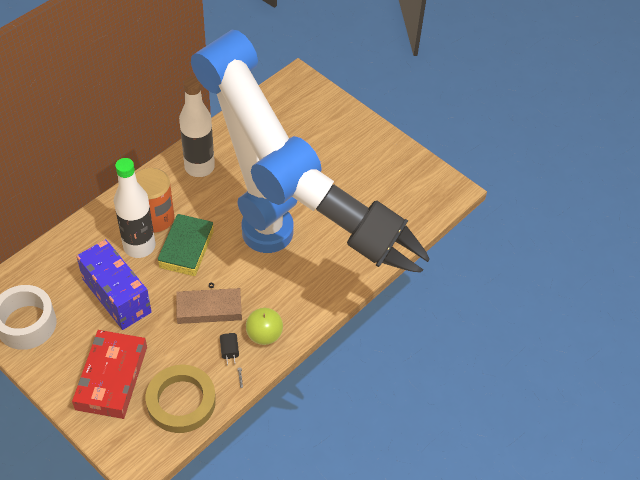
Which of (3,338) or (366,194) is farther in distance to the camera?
(366,194)

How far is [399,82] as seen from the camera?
3.318 metres

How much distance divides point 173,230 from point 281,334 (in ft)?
0.950

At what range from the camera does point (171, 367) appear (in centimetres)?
169.6

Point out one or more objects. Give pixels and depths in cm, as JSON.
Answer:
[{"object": "can", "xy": [157, 197], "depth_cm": 180.7}, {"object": "sponge", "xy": [186, 245], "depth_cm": 184.0}]

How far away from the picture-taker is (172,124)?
2.562m

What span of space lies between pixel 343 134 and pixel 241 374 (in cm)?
59.2

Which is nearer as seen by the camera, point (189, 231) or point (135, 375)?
point (135, 375)

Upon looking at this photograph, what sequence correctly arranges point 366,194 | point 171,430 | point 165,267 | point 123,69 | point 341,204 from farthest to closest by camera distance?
point 123,69
point 366,194
point 165,267
point 171,430
point 341,204

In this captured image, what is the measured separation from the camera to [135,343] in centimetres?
170.9

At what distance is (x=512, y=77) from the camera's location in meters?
3.352

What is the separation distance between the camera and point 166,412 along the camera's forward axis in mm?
1646

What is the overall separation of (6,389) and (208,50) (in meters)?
1.378

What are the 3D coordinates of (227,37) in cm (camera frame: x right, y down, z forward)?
(-14.9, -32.7, 161.4)

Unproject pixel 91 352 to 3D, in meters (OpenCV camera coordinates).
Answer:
(-0.387, 0.191, 1.695)

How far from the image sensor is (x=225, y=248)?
73.83 inches

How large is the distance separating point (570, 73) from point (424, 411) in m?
1.390

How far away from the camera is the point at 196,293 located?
178.6 cm
